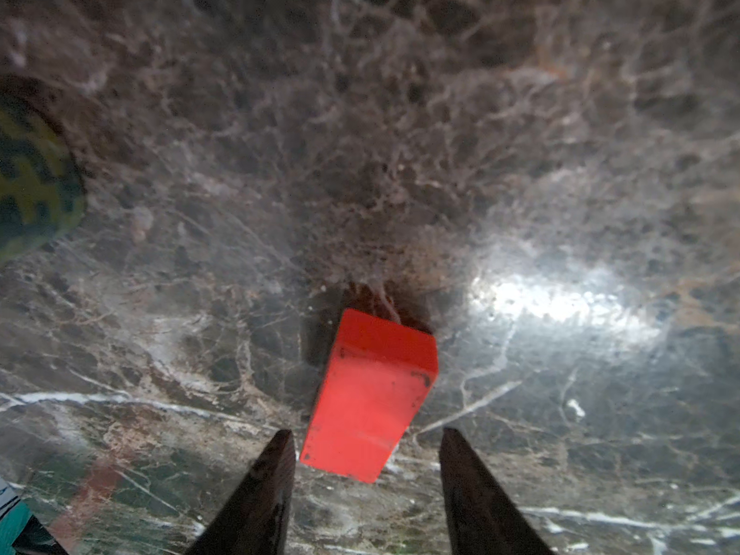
In the real world, how wide is the red block in cm?
2.9 cm
Depth to the red block, please. (in cm)
8.9 cm
